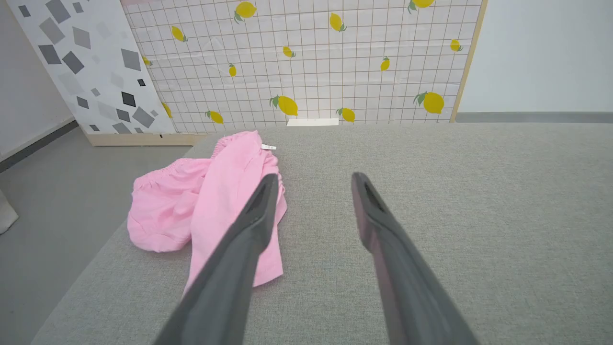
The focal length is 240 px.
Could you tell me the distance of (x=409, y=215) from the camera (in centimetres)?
28.0

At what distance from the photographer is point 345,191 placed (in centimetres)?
32.2

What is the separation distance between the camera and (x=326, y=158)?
393 millimetres

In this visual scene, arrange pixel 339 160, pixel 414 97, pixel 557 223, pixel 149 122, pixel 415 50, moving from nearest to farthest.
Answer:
pixel 557 223 → pixel 339 160 → pixel 415 50 → pixel 414 97 → pixel 149 122

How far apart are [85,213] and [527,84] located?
1913mm

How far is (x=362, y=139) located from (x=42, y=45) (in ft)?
4.635

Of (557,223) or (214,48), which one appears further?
(214,48)

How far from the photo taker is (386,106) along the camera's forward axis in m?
0.952

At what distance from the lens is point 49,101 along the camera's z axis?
135.6 centimetres

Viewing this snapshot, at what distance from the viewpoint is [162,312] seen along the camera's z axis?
0.227m

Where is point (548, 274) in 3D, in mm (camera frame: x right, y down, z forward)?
(233, 106, 212)

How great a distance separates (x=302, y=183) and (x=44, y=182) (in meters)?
1.452

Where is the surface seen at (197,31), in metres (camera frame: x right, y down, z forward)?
(-0.398, -0.492, 0.865)

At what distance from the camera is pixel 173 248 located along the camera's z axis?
276 mm

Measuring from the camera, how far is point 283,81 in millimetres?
943

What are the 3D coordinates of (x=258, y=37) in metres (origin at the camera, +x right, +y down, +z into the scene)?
(-0.167, -0.463, 0.857)

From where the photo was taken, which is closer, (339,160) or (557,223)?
(557,223)

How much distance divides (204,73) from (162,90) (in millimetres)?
229

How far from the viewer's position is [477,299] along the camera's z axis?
0.205 meters

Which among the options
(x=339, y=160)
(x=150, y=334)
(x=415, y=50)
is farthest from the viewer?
(x=415, y=50)

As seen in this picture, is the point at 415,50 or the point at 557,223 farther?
the point at 415,50

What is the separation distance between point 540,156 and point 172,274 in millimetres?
531

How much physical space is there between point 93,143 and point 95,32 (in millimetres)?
642
